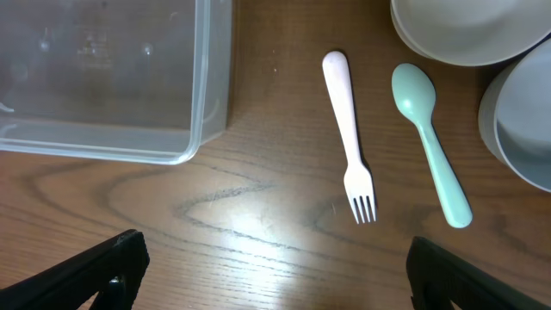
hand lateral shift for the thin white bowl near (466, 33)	right by 16 cm
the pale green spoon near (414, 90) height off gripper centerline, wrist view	up by 2 cm
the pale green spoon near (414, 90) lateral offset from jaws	right by 12 cm
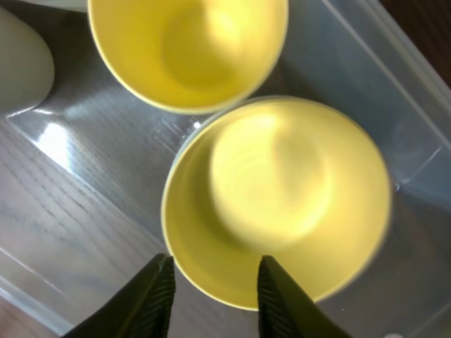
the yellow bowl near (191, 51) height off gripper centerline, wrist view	up by 6 cm
